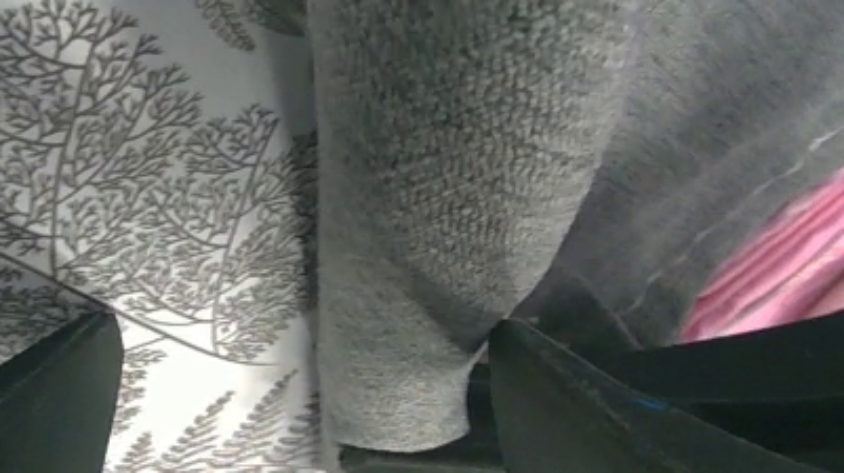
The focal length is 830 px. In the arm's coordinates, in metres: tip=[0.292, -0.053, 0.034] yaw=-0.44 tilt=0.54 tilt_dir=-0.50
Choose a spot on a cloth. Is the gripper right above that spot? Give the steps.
Cloth: at (584, 70)
Going straight down, the gripper lands at: (252, 263)
Gap right in the image: about 0.025 m
Gap up in the image: about 0.067 m
Image right, in the arm's axes = (cos(yaw), sin(yaw)) = (cos(-0.44), sin(-0.44)) = (0.905, -0.426)
Image up, in the arm's axes = (-sin(yaw), cos(yaw)) = (0.426, 0.905)
Move = gap right * image right + gap up * image up = 0.025 * (0.905, -0.426) + 0.067 * (0.426, 0.905) = (0.051, 0.050) m
New position = tip + move = (0.292, -0.053) + (0.051, 0.050) = (0.343, -0.003) m
Length of the move = sqrt(0.051^2 + 0.050^2) = 0.071 m
Lined up (within 0.02 m)? 0.071 >= 0.02, so no
